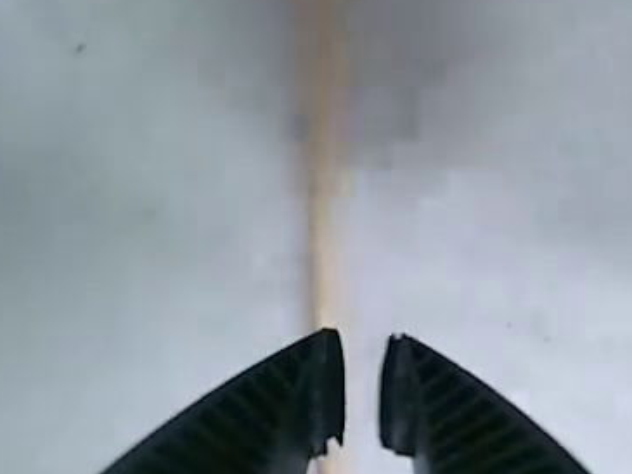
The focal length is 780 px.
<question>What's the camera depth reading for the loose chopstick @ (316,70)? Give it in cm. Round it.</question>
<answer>15</answer>
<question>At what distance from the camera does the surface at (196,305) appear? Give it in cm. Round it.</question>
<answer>16</answer>
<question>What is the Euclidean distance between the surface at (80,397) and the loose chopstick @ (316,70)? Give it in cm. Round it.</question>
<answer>8</answer>
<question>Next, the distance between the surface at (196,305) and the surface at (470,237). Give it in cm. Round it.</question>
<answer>6</answer>
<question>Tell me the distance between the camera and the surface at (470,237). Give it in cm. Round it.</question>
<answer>16</answer>
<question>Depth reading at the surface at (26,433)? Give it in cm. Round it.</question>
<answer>17</answer>
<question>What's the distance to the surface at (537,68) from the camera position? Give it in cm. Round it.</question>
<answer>15</answer>
